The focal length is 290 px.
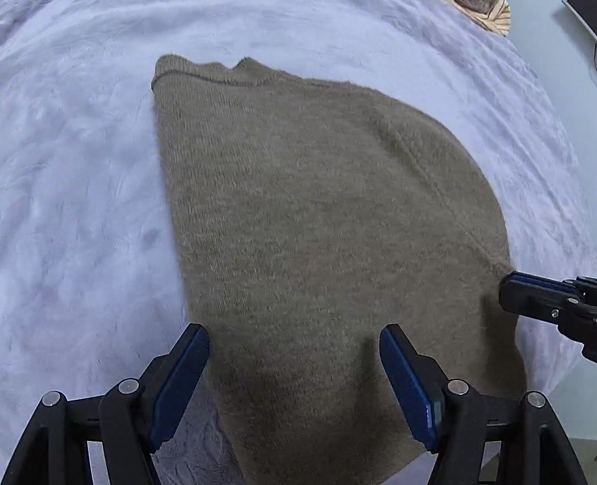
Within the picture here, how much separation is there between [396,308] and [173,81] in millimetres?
210

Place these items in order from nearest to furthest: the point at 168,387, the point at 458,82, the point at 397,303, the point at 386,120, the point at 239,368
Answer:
the point at 168,387 < the point at 239,368 < the point at 397,303 < the point at 386,120 < the point at 458,82

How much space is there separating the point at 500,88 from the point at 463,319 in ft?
1.173

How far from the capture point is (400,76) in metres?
0.232

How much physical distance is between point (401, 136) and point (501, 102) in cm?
26.9

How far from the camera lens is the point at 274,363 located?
13.1 cm

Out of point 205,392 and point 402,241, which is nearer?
point 205,392

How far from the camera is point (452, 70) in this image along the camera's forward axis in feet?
0.909

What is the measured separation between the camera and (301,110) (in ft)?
0.606

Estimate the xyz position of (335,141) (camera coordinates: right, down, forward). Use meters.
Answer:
(0.024, -0.065, 0.180)

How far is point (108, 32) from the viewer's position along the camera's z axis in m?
0.178

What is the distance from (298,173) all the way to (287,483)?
17.3cm

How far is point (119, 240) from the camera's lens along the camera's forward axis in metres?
0.148

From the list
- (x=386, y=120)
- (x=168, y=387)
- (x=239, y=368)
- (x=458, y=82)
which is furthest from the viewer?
(x=458, y=82)

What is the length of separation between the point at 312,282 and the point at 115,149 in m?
0.156

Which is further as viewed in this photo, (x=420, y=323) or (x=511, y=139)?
(x=511, y=139)

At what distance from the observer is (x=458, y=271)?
0.175 meters

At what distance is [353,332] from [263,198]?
86 millimetres

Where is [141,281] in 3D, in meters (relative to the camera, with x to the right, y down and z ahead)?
(-0.088, 0.022, 0.146)

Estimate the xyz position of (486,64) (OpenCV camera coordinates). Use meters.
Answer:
(0.280, -0.266, 0.306)

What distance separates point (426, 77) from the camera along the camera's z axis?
0.817ft

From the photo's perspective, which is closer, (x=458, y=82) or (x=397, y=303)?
(x=397, y=303)

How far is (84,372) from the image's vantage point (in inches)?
4.70
